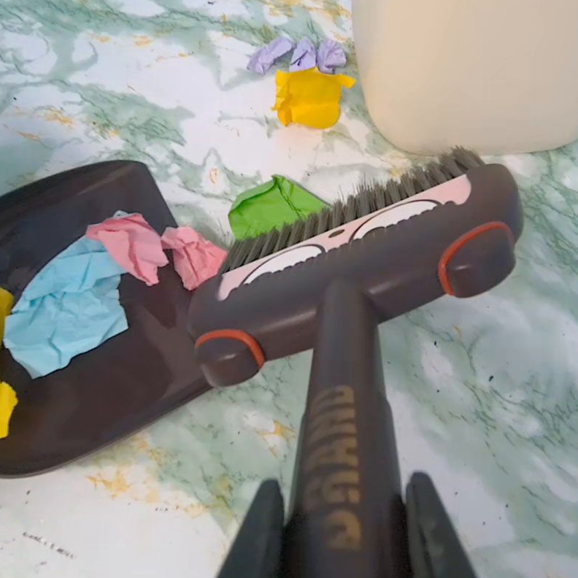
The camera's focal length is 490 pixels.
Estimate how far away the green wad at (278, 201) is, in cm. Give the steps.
Actual size ≈ 5.4 cm
Opposite edges: (230, 223), (306, 189)
Size in the image = √((306 - 230)² + (223 - 189)²) = 83 px
Depth = focal length × actual size / size in the image = 490 × 5.4 / 83 = 31.9 cm
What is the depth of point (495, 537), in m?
0.244
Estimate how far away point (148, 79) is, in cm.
38.5
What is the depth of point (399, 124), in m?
0.336
